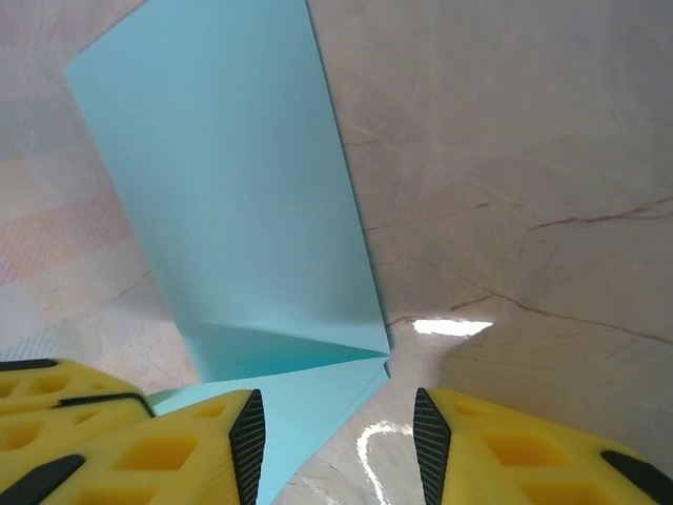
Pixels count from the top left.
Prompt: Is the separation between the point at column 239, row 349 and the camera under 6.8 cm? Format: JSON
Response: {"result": false}

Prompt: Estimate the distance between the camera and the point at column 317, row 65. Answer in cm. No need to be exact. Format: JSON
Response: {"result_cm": 8}

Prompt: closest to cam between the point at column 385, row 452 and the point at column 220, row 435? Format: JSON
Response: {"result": "point at column 220, row 435"}

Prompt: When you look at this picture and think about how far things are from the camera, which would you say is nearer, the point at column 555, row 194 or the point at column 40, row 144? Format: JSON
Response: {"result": "point at column 555, row 194"}

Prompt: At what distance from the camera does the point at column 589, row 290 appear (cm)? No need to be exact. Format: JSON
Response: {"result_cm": 7}

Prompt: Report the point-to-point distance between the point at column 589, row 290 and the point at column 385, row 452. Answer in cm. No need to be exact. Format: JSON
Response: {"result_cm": 8}

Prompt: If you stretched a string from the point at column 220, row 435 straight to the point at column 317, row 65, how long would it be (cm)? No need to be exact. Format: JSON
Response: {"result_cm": 7}

